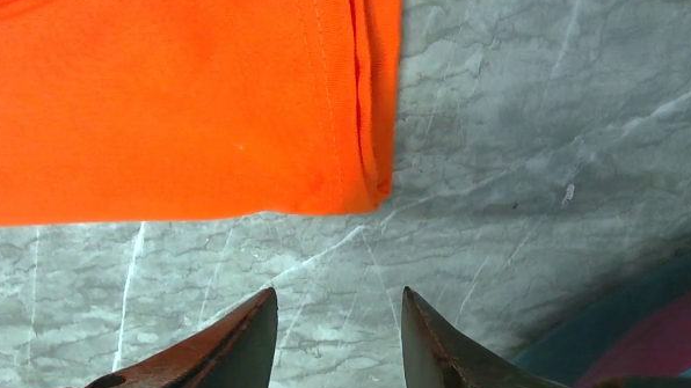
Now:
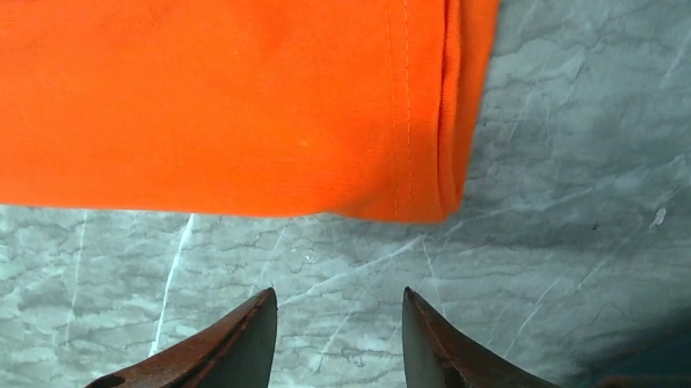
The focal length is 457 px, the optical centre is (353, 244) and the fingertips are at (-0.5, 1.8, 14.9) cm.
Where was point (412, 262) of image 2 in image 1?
[353, 252]
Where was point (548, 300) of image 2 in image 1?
[483, 277]
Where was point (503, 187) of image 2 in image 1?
[428, 175]
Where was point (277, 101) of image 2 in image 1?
[211, 110]
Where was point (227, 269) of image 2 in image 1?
[181, 273]
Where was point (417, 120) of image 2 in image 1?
[340, 119]
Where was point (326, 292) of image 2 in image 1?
[277, 287]
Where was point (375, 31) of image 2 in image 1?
[293, 42]
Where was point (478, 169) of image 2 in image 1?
[403, 160]
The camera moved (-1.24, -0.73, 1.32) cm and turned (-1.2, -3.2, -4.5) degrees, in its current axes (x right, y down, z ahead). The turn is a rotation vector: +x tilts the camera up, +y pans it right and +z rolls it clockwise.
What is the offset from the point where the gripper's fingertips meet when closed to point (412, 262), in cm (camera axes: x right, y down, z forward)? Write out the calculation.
Same point in image 1: (353, 252)
Lens distortion: small
Corrected for the turn = (353, 252) rotated by (1.2, 3.2, 4.5) degrees = (378, 243)
Parallax in x = 378 - 412 = -34 px
Pixels from centre = 378 - 353 = 25 px
Depth = (focal length * move right - pixels from centre * move ahead) / parallax = (457 * (-1.24) - 25 * 1.32) / (-34) = (-566.68 - 33) / (-34) = -599.68 / (-34) = 17.6 cm
Right of the camera = (x - centre x) * depth / focal length = (412 - 353) * 17.6 / 457 = 2.3 cm
Down from the camera = (y - centre y) * depth / focal length = (262 - 244) * 17.6 / 457 = 0.7 cm
Offset = (right, down, depth) - fingertips = (2.3, 0.7, 17.6) - (-0.5, 1.8, 14.9) = (2.8, -1.1, 2.7) cm
Is that point where the fingertips would close? no
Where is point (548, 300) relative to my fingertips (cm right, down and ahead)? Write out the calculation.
Same point in image 1: (483, 277)
Lens distortion: small
Corrected for the turn = (483, 277) rotated by (1.2, 3.2, 4.5) degrees = (508, 279)
Parallax in x = 508 - 548 = -40 px
Pixels from centre = 508 - 353 = 155 px
Depth = (focal length * move right - pixels from centre * move ahead) / parallax = (457 * (-1.24) - 155 * 1.32) / (-40) = (-566.68 - 204.6) / (-40) = -771.28 / (-40) = 19.3 cm
Right of the camera = (x - centre x) * depth / focal length = (548 - 353) * 19.3 / 457 = 8.2 cm
Down from the camera = (y - centre y) * depth / focal length = (300 - 244) * 19.3 / 457 = 2.4 cm
Offset = (right, down, depth) - fingertips = (8.2, 2.4, 19.3) - (-0.5, 1.8, 14.9) = (8.7, 0.6, 4.4) cm
Is that point where the fingertips would close? no
